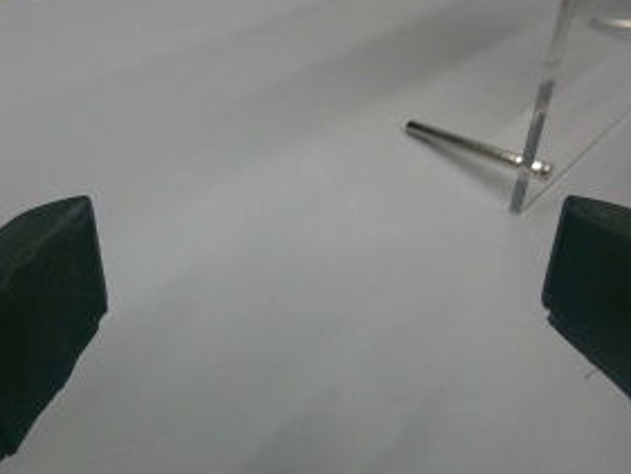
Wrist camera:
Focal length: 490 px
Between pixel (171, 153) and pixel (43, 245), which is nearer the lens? pixel (43, 245)
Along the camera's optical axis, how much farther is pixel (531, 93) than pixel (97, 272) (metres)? 0.197
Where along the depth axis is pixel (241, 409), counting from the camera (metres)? 0.136
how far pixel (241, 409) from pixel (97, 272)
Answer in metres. 0.070
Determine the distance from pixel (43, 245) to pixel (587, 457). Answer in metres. 0.146
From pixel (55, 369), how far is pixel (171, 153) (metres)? 0.156
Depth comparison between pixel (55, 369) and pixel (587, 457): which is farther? pixel (587, 457)
